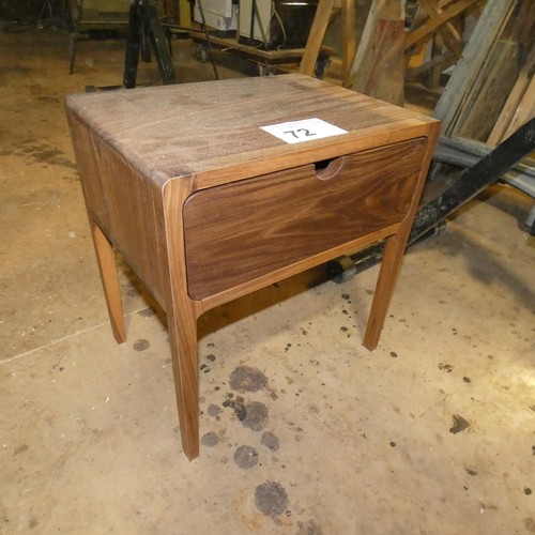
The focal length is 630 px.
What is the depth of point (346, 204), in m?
1.111
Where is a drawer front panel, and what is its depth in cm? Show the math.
Position in the image: (294, 215)
Opposite edges: (187, 256), (421, 164)
Size in the image = sqrt((421 - 187)^2 + (256 - 164)^2) = 251 px
Actual size: about 41.4 cm
Distance from the camera = focal length * actual size / size in the image = 630 * 41.4 / 251 = 103.9 cm
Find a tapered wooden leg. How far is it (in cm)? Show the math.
Position in the image: (185, 376)
Opposite edges: (182, 305), (192, 459)
Size in the image = sqrt((192 - 182)^2 + (459 - 305)^2) = 154 px
Actual size: about 26.1 cm
Distance from the camera = focal length * actual size / size in the image = 630 * 26.1 / 154 = 106.8 cm
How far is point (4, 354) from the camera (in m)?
1.449
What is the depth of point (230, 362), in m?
1.481
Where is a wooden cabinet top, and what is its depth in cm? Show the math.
Position in the image: (233, 125)
Opposite edges: (76, 119), (432, 122)
Size in the image = sqrt((432 - 76)^2 + (122 - 119)^2) = 356 px
Actual size: about 60.1 cm
Distance from the camera = focal length * actual size / size in the image = 630 * 60.1 / 356 = 106.4 cm
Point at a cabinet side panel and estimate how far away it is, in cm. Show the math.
Position in the image: (122, 208)
Opposite edges: (73, 116), (163, 304)
Size in the image = sqrt((163 - 73)^2 + (304 - 116)^2) = 208 px
Actual size: about 34.3 cm
Distance from the camera = focal length * actual size / size in the image = 630 * 34.3 / 208 = 103.9 cm
